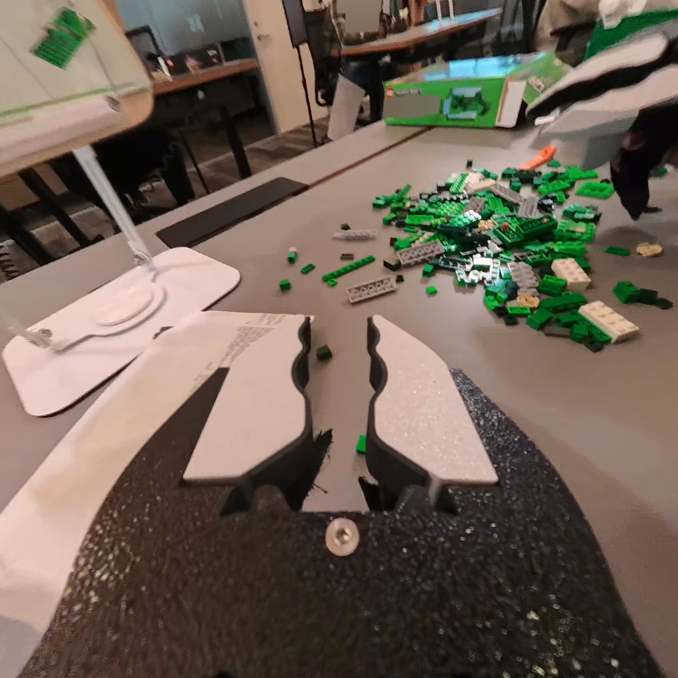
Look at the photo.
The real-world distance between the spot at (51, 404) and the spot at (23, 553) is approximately 13.0 cm.
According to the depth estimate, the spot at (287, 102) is 363.6 cm from the camera.
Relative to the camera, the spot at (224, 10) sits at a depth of 287.0 cm.
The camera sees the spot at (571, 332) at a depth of 21.3 cm.
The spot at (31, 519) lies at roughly 16.5 cm from the camera.
